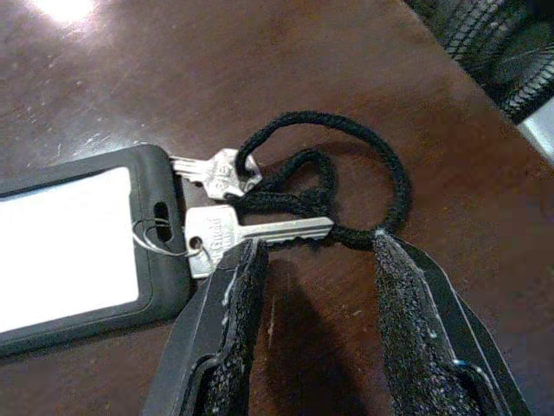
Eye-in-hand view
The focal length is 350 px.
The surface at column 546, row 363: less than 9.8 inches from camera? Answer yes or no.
yes
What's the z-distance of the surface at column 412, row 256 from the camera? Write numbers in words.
four inches
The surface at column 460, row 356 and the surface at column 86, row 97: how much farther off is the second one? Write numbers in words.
three inches
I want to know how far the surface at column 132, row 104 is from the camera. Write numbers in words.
six inches
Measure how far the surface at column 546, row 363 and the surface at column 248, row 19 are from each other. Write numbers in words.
seven inches
